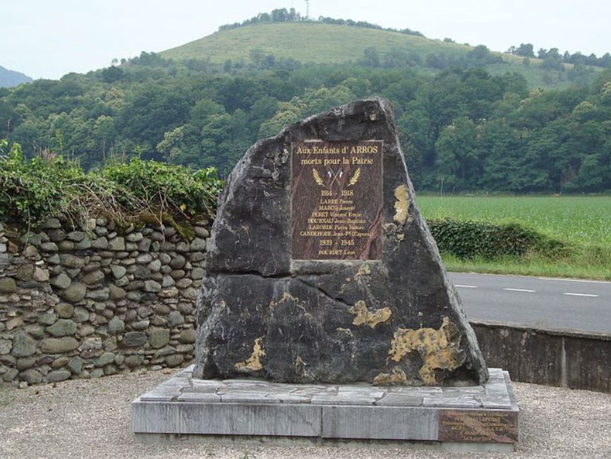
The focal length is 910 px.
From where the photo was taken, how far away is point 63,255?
987 centimetres

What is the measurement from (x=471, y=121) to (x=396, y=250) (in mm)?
60284

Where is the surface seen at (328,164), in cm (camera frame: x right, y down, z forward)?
(21, -59, 827)

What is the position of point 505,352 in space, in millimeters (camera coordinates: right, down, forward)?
(2218, 1364, 10041)

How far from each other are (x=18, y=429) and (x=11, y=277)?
2.02m

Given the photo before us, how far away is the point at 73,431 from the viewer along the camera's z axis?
25.7 feet

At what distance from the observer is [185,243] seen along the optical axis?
35.9 feet

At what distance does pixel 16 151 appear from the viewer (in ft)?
33.2

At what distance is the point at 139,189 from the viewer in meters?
11.0

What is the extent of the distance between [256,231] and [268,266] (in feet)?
1.12

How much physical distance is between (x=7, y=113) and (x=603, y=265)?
50.7 feet

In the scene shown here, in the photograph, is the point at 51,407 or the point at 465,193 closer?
the point at 51,407

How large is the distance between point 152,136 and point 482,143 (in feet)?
120

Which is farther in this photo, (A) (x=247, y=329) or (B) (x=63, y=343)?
(B) (x=63, y=343)

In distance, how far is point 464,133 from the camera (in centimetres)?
6306

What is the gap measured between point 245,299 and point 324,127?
1.72 metres

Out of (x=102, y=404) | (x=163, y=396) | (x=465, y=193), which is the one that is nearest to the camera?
(x=163, y=396)

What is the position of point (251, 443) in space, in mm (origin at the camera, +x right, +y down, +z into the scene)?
(-431, 1718, 7282)

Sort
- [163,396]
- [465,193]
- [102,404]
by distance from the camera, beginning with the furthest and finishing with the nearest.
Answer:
1. [465,193]
2. [102,404]
3. [163,396]

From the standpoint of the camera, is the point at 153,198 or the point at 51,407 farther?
the point at 153,198

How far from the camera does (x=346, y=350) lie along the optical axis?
8.05 m

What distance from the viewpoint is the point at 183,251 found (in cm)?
1097

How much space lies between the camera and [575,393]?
9251 mm
